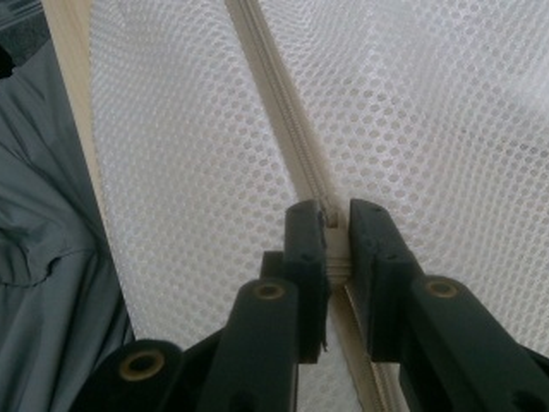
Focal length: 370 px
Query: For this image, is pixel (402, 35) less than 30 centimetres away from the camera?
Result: yes
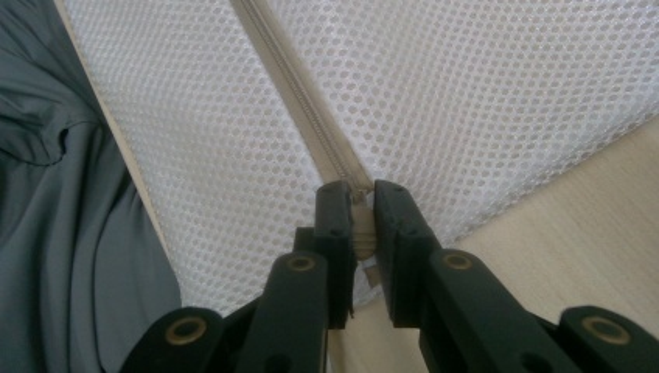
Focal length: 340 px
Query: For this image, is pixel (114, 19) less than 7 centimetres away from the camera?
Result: no
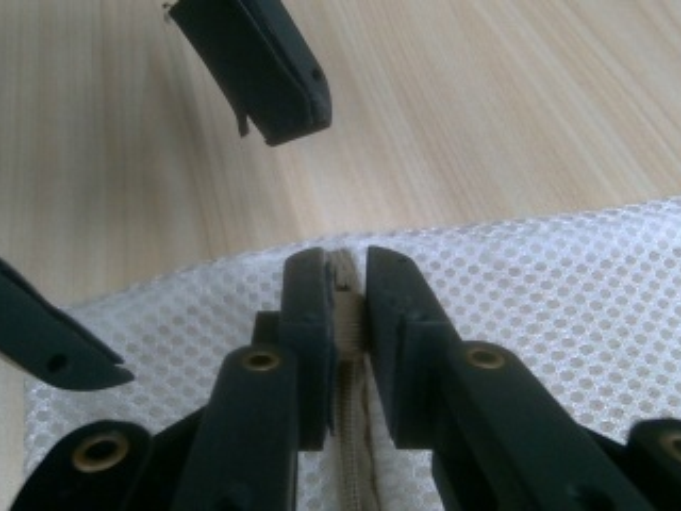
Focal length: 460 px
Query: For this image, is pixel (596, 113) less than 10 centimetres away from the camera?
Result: no
